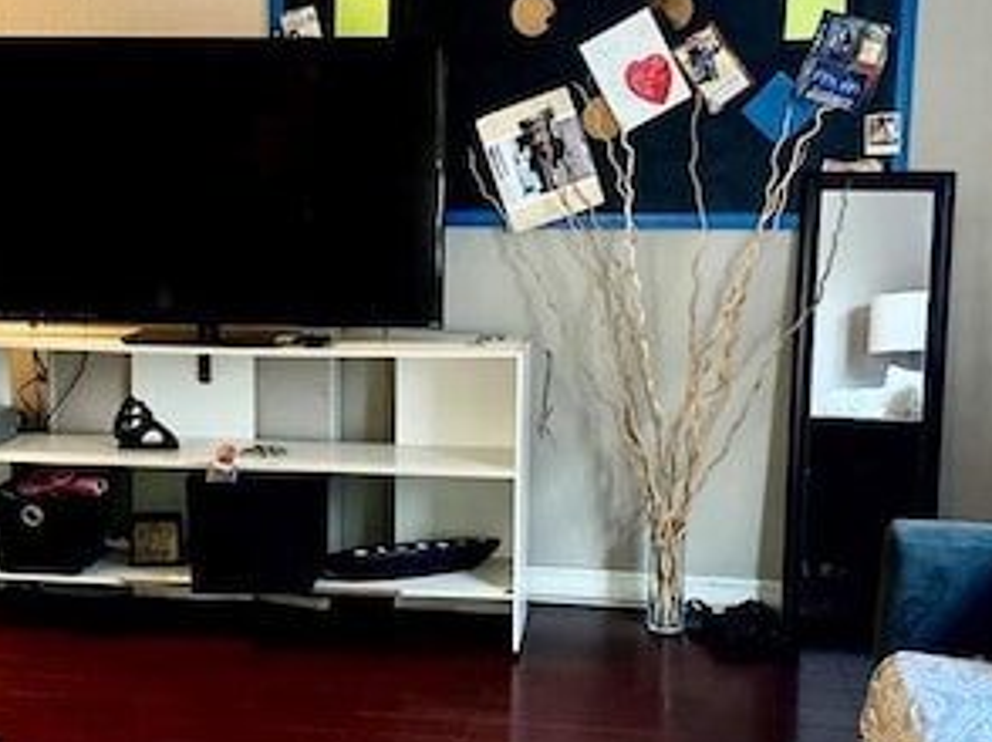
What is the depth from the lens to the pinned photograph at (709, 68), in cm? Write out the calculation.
Opposite edges: (689, 34), (735, 101)
Physical size across the line of sight ≈ 21.9 cm
Apparent size = √((735 − 689)² + (101 − 34)²) = 81 px
Focal length ≈ 1430 px
Distance = focal length × physical size / apparent size = 1430 × 21.9 / 81 = 386.6 cm
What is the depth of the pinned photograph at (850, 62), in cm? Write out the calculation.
Opposite edges: (859, 16), (829, 111)
Physical size across the line of sight ≈ 26.3 cm
Apparent size = √((859 − 829)² + (111 − 16)²) = 100 px
Distance = focal length × physical size / apparent size = 1430 × 26.3 / 100 = 376.1 cm
